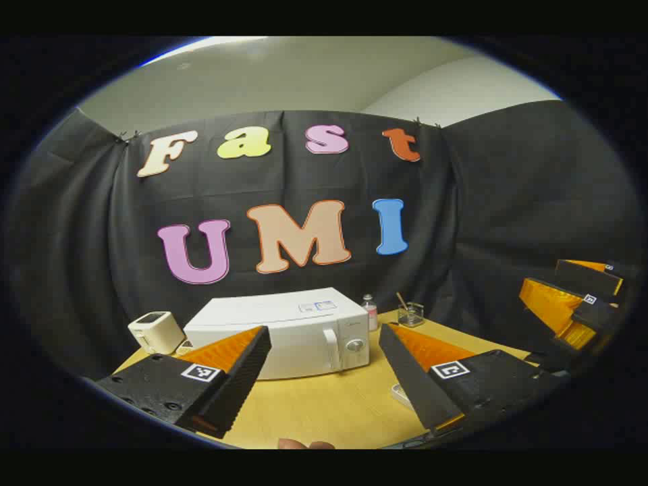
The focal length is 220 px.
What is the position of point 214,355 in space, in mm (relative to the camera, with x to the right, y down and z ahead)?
(-62, 72, 95)

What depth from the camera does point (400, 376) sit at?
0.324ft

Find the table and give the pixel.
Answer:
(323, 411)

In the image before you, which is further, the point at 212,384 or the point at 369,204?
the point at 369,204

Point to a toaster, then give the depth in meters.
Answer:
(155, 330), 0.491 meters

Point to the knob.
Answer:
[354, 345]

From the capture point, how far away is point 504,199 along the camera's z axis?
2.289 feet

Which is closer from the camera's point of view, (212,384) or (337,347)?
(212,384)

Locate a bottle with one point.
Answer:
[371,311]

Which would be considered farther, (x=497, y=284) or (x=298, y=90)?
(x=298, y=90)

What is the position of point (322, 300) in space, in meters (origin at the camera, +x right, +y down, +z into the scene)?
(-0.003, 0.184, 0.586)

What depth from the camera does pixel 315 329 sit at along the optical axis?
432 mm

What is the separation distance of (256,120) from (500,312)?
143.3 cm

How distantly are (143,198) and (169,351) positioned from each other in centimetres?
69.8

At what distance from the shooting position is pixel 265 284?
745 millimetres

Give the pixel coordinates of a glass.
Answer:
(410, 313)

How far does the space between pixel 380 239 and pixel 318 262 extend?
0.28 meters

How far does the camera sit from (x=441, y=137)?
37.82 inches

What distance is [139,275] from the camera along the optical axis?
2.044 feet

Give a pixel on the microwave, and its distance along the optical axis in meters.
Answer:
[283, 330], 0.415 meters

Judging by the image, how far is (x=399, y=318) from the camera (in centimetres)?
74.8

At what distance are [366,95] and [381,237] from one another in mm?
1876

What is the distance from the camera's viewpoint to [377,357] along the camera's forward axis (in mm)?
555
